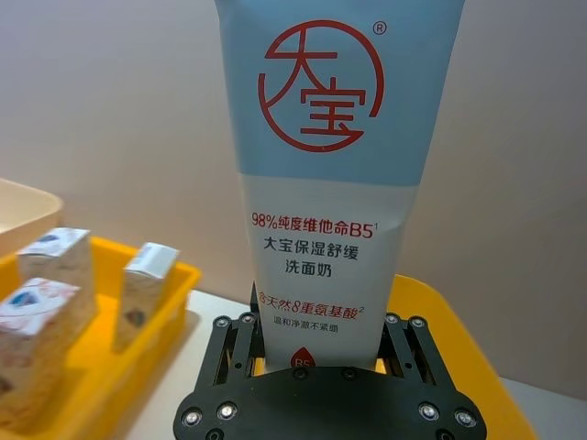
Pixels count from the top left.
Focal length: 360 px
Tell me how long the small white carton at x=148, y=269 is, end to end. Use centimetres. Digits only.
11.3
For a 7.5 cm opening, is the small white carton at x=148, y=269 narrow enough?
Yep
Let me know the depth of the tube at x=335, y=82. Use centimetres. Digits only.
8.3
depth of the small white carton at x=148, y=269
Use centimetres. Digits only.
33.3
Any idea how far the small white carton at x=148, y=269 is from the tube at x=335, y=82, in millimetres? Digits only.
300
